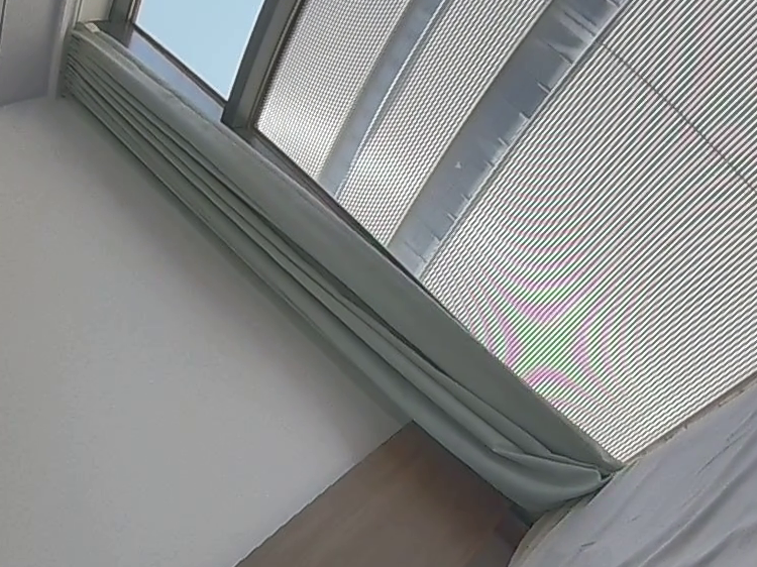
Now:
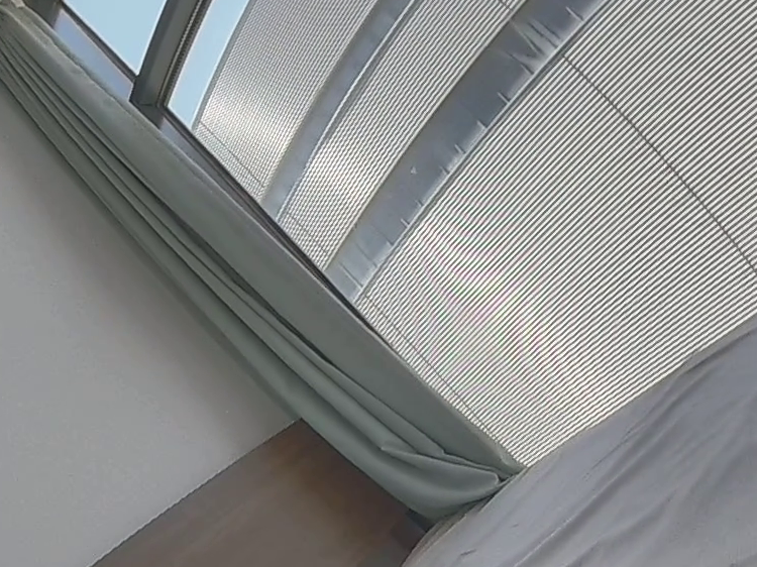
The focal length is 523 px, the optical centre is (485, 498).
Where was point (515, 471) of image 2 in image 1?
[615, 468]
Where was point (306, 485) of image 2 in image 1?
[419, 484]
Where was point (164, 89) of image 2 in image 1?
[254, 110]
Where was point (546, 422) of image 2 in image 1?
[632, 418]
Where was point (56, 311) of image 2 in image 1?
[170, 328]
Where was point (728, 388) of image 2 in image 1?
out of view
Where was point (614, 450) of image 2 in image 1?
[722, 451]
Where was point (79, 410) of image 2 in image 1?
[205, 421]
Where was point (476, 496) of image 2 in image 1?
[580, 492]
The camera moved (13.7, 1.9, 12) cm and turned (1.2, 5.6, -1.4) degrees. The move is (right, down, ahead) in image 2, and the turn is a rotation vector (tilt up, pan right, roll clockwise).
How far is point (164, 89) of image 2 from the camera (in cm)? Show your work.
Same point in image 1: (254, 110)
Lens distortion: too large to triangulate
Estimated depth ≈ 120.3 cm
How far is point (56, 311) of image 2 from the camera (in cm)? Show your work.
Same point in image 1: (170, 328)
Lens distortion: too large to triangulate
Estimated depth ≈ 108.4 cm
